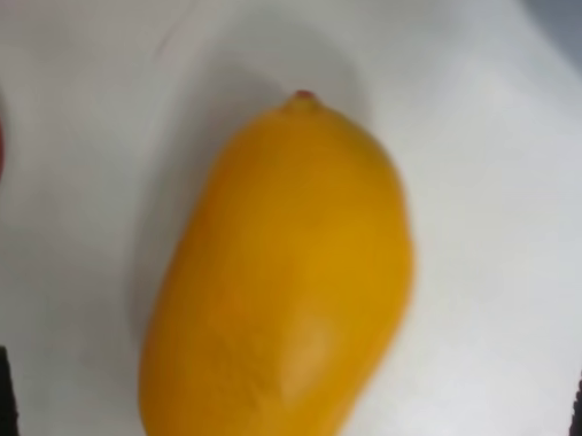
farther from lens, pixel (106,304) or pixel (206,343)	pixel (106,304)
pixel (336,9) observed depth	7.7 inches
depth reading for pixel (490,208)	8.2 inches
depth of pixel (433,109)	7.9 inches
range to pixel (29,398)	8.7 inches
Euclidean distance pixel (106,304) to pixel (433,109)	4.5 inches
pixel (199,16) camera distance	7.7 inches
pixel (490,208) distance from pixel (199,16)	4.0 inches
